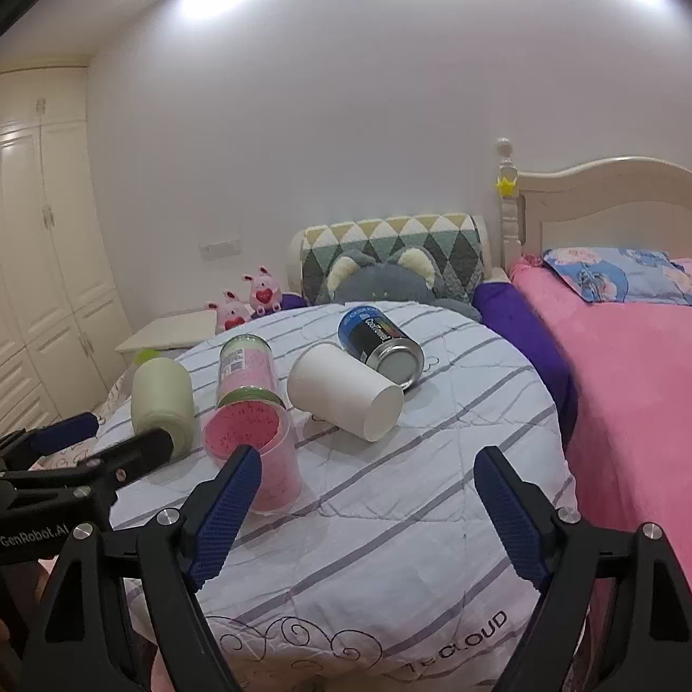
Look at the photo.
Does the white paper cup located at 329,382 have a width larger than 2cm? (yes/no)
yes

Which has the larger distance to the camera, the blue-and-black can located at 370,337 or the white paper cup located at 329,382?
the blue-and-black can

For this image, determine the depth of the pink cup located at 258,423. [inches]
Roughly 9.9in.

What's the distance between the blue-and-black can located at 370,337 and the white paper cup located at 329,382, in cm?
Estimated: 7.9cm.

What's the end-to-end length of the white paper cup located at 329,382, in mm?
I make the white paper cup located at 329,382 about 102mm.

